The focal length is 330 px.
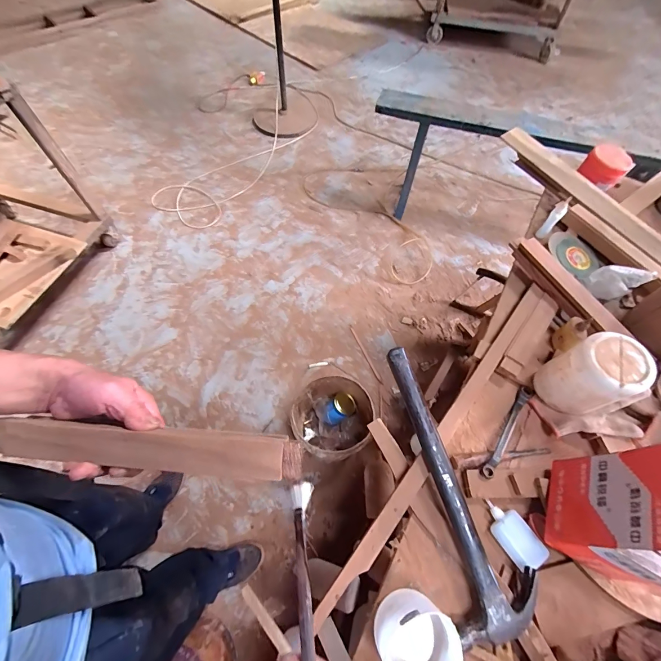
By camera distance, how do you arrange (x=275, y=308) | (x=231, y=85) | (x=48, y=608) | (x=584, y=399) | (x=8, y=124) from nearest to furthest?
(x=48, y=608) → (x=584, y=399) → (x=275, y=308) → (x=8, y=124) → (x=231, y=85)

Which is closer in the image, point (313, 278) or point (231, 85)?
point (313, 278)

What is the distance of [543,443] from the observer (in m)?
0.576

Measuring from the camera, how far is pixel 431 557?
497 mm

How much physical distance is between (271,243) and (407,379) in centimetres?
130.4

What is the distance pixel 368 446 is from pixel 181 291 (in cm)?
105.4

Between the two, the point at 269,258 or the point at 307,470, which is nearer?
the point at 307,470

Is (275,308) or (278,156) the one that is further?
(278,156)

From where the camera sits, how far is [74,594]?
12.89 inches

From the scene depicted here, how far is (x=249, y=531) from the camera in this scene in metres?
1.106

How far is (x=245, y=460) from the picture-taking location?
31.0 cm

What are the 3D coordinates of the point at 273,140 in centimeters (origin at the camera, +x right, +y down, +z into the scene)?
(-34.3, -115.0, 202.6)

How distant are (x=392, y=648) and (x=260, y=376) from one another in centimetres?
103.4

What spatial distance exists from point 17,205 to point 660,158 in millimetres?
2672

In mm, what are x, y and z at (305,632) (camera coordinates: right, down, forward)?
(-18, 220, 244)

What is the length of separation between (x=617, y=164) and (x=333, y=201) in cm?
126.7

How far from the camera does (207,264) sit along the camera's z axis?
1570mm

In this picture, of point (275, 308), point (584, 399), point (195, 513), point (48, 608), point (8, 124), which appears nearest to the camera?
point (48, 608)

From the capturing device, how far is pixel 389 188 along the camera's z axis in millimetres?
1859

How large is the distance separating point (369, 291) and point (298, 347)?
16.49 inches

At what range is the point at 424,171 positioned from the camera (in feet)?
6.344

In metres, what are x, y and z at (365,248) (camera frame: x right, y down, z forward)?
(0.173, -0.409, 1.672)

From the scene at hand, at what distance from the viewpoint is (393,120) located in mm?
2137
